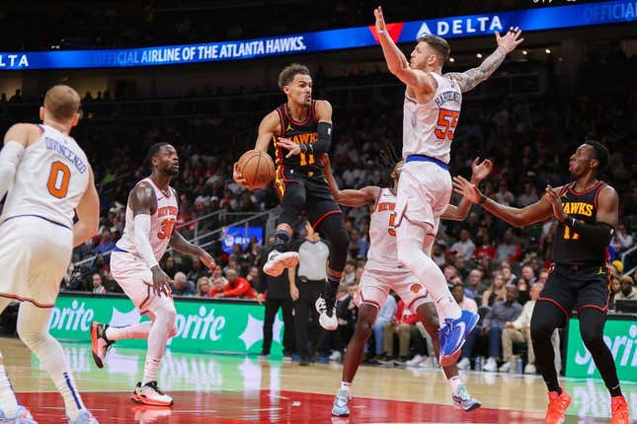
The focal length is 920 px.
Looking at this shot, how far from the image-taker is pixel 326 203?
8.34m

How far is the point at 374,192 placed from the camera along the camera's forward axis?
865 cm

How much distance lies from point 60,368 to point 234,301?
10.4m

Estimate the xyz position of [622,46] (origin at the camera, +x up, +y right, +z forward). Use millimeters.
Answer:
(4313, 7930, 24062)

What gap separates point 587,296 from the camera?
297 inches

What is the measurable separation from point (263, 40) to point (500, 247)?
11373mm

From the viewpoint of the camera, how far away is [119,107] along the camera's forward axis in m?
31.4

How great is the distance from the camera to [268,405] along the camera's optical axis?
8336 millimetres

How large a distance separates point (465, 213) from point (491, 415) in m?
1.81

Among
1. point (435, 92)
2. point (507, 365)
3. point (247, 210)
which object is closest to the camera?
point (435, 92)

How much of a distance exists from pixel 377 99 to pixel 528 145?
5.64 m

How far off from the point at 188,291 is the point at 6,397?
11960 millimetres

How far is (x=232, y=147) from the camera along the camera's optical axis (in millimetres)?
27062

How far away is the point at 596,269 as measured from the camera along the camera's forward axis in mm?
7613

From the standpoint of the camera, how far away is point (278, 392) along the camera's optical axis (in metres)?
9.59

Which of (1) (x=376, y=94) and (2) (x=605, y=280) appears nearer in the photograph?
(2) (x=605, y=280)

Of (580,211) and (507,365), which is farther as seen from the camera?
(507,365)

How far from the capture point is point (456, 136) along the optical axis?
75.0 ft

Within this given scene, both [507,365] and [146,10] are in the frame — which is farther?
[146,10]

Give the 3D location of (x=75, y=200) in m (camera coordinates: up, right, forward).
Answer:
(0.07, -1.54, 5.84)

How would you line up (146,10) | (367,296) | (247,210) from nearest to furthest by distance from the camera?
(367,296), (247,210), (146,10)

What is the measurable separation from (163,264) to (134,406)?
12181 mm

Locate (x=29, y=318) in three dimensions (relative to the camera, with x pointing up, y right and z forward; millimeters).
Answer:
(-665, -1797, 5730)
